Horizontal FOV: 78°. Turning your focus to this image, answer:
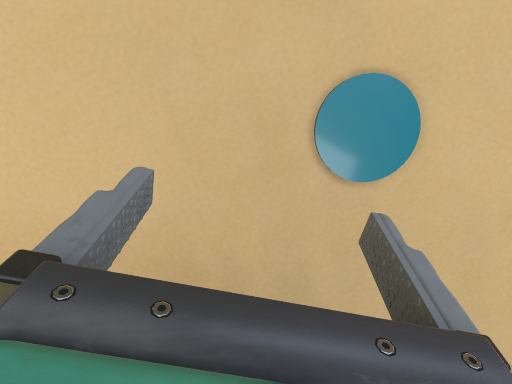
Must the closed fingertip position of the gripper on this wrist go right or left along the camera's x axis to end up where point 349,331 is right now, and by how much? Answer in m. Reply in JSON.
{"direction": "right", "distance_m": 0.019}

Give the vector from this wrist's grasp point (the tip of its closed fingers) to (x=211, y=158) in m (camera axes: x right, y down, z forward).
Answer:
(-0.044, -0.039, 0.134)

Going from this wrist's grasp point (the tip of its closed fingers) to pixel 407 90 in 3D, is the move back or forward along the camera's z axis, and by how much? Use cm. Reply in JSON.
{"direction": "forward", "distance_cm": 12.3}

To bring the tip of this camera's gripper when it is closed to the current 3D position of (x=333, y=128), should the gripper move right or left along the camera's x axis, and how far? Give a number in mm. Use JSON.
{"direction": "right", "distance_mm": 69}

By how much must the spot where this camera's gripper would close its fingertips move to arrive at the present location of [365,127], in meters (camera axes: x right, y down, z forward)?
(0.099, -0.068, 0.130)

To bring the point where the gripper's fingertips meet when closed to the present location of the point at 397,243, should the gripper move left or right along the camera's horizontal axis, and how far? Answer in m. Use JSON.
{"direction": "right", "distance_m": 0.059}

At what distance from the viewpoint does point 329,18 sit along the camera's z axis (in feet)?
0.893

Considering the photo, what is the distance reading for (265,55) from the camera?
0.909ft

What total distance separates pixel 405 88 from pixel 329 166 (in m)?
0.096

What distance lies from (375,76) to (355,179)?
0.095 m

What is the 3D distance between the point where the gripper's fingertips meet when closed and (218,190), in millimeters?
148

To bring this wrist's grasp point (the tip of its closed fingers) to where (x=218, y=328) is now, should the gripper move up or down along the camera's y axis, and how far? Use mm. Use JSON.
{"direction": "down", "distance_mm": 21}

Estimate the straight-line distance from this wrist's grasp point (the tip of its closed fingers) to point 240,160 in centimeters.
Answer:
14.2

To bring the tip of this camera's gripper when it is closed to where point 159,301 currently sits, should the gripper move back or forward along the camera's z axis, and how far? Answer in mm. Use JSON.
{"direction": "back", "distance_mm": 95}

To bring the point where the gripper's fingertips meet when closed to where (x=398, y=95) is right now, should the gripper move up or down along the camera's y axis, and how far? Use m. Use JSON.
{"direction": "up", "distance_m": 0.096}

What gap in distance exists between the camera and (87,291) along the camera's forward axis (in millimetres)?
68

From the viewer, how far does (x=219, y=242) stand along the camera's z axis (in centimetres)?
32.2

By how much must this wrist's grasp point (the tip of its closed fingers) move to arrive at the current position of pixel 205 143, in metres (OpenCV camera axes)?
(-0.049, -0.053, 0.130)

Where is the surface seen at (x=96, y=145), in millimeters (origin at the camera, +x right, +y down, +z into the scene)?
(-145, -42, 289)

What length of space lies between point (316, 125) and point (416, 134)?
96mm
